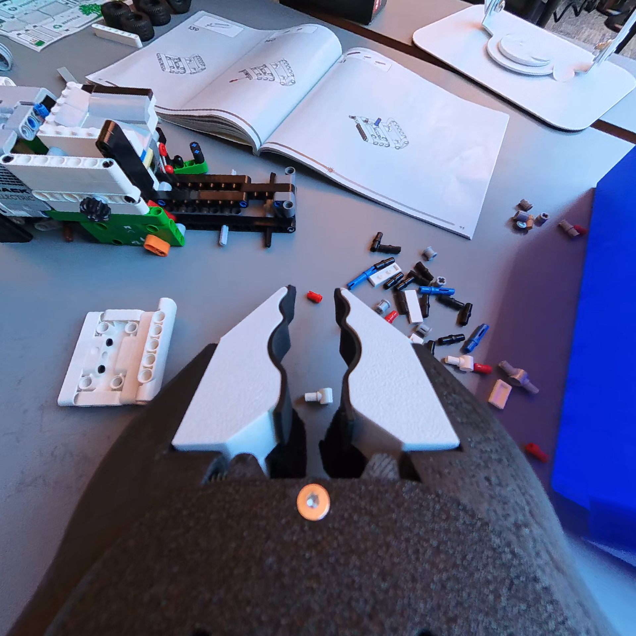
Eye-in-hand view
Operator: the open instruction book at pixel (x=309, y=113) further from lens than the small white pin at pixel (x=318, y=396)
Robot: Yep
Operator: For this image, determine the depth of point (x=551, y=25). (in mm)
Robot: 1342
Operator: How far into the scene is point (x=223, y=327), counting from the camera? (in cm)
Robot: 17.1
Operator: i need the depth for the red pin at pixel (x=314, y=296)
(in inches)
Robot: 7.0
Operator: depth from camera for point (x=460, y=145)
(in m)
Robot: 0.249
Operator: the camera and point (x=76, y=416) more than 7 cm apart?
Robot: Yep
